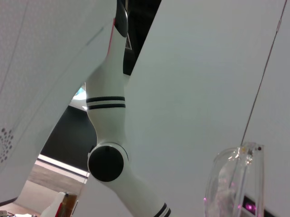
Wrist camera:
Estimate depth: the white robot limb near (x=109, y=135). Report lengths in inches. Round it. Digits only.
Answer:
18
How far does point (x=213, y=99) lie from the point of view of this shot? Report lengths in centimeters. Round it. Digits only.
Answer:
83
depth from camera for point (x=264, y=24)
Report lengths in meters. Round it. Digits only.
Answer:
0.89
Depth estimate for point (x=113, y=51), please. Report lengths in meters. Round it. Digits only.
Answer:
0.47
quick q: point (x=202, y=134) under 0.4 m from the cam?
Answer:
no
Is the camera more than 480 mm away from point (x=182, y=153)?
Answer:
yes
